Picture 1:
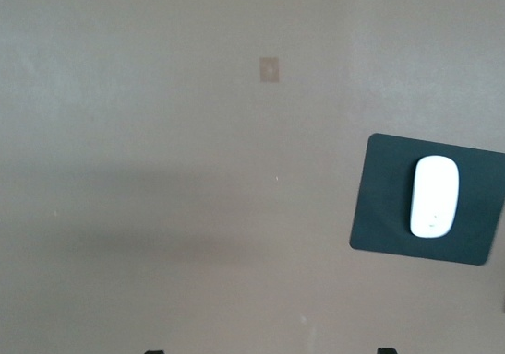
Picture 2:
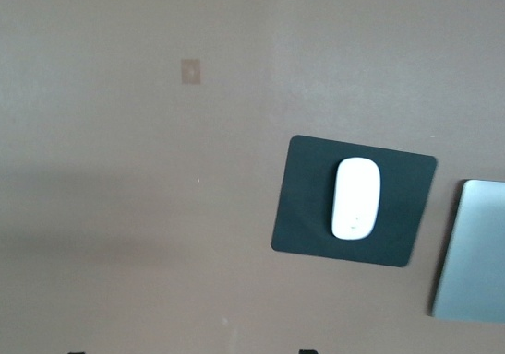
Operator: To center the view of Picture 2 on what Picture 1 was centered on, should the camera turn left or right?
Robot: left
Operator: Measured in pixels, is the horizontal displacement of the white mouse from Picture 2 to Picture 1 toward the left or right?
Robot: right
